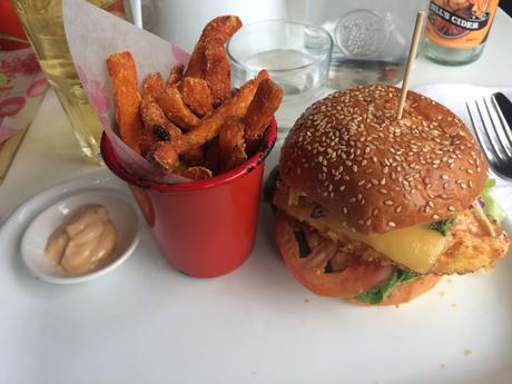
Measured across, the chicken burger with cheese near 382,198 comes to 12 cm.
Width-wise, the red metal bucket comes in at 10 cm.
Measured end to end, the sweet potato fry near 207,126 is approximately 7 cm.
